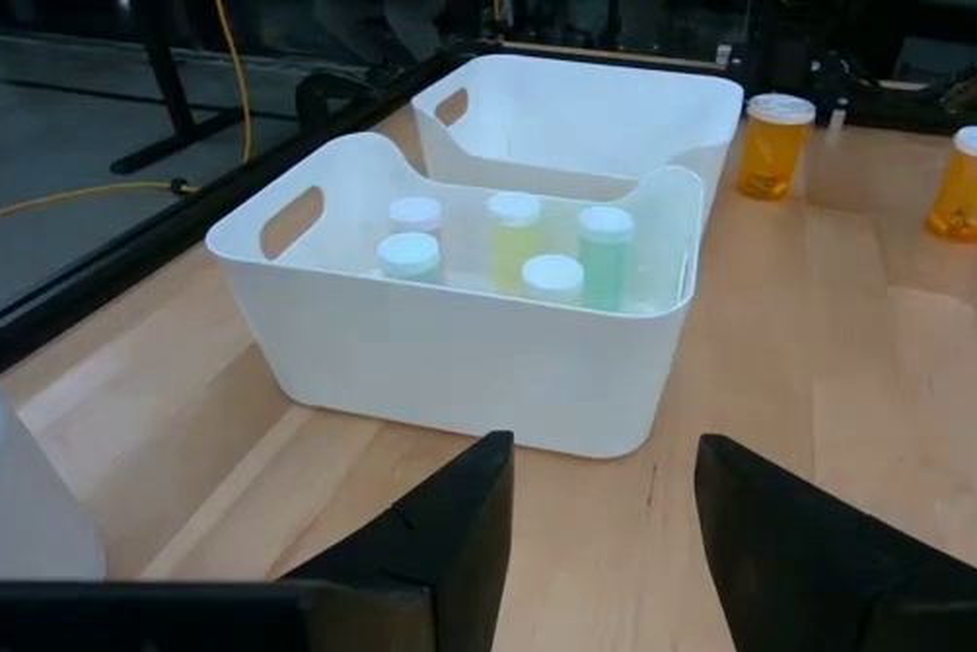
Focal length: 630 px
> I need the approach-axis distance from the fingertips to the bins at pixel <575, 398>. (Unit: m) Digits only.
0.127
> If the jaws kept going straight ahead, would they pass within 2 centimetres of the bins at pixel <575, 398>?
no
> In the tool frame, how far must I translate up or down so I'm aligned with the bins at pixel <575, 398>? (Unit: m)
down by 0.043
